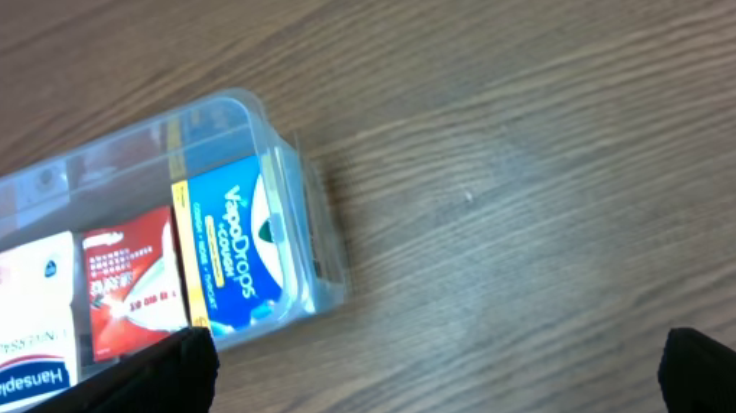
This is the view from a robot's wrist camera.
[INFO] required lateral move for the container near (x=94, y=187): left
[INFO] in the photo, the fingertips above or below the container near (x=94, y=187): below
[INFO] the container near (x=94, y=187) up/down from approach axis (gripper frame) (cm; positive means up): -6
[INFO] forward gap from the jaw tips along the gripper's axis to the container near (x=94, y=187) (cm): 21
